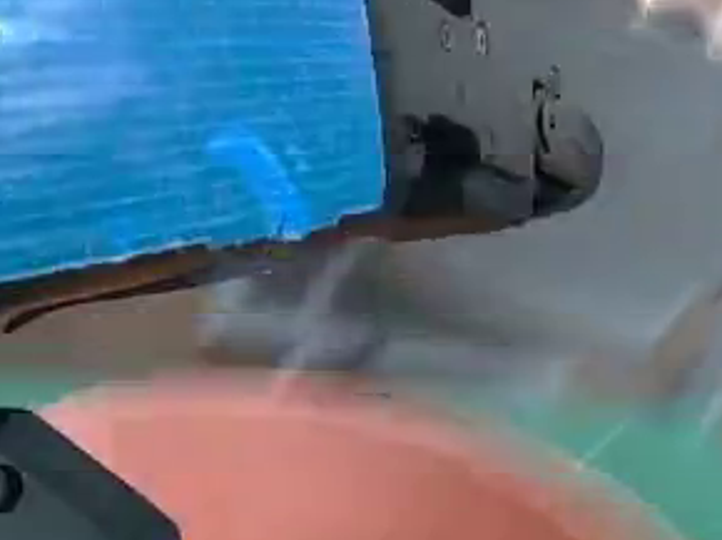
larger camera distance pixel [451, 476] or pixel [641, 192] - Pixel [641, 192]
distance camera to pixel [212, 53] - 2.8 inches
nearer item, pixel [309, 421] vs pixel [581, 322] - Pixel [309, 421]
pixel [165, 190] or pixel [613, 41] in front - Pixel [165, 190]
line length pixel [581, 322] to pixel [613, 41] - 11.9 inches
